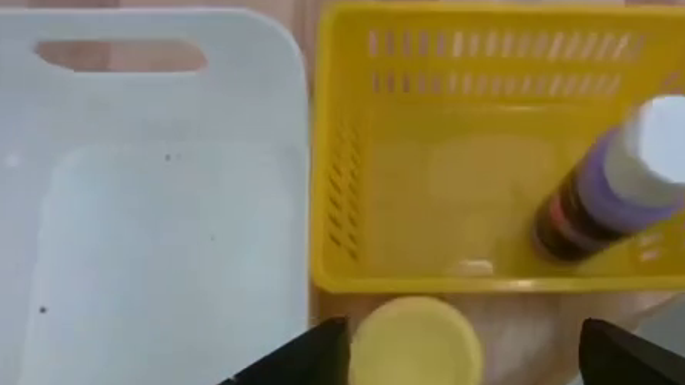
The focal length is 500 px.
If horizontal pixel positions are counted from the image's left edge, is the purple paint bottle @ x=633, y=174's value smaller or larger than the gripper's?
Larger.
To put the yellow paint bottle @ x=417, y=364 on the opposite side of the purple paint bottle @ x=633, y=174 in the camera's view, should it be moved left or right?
Right.
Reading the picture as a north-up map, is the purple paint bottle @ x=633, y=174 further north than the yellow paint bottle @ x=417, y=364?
Yes.
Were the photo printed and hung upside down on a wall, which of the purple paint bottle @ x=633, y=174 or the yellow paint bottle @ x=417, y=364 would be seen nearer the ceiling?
The yellow paint bottle.
